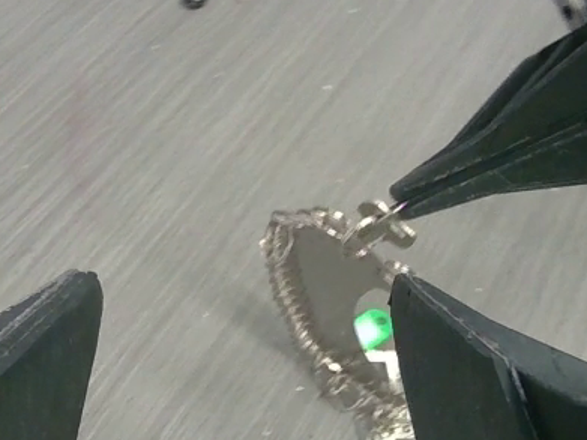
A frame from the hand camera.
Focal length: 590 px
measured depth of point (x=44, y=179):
17.0 in
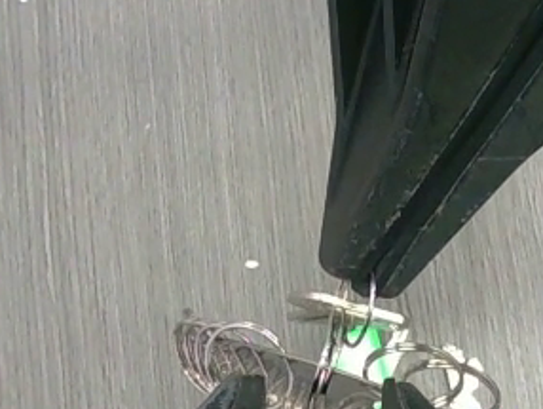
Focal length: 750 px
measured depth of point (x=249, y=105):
13.9 in
